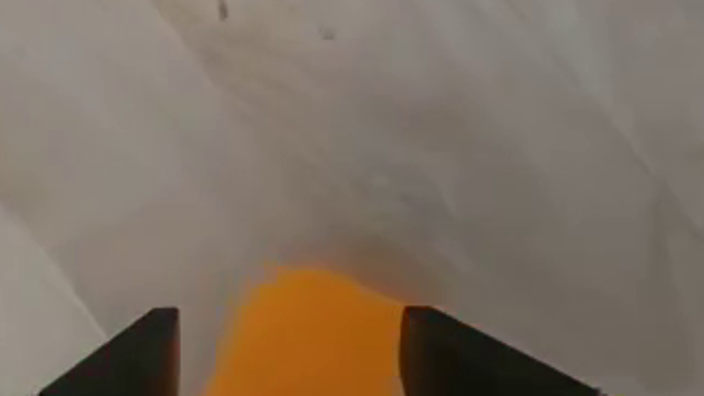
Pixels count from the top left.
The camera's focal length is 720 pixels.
i need the depth for point <661, 278> Answer: Approximately 12.7 centimetres
How far apart are point <683, 133> and point <95, 141> in real space, point to point? Answer: Approximately 10.3 centimetres
What's the camera's distance to point <144, 190>? Answer: Approximately 13.5 centimetres
Quick one: depth of point <84, 75>? Answer: Approximately 13.5 centimetres
Quick one: depth of point <47, 291>? Answer: Approximately 13.8 centimetres
How far from the camera would you say point <680, 82> is? Answer: Approximately 12.5 centimetres
Compute the norm of the vector from point <680, 82> to point <661, 278>. Answer: Approximately 3.2 centimetres
Report the depth value at point <95, 141>. Answer: Approximately 13.5 centimetres
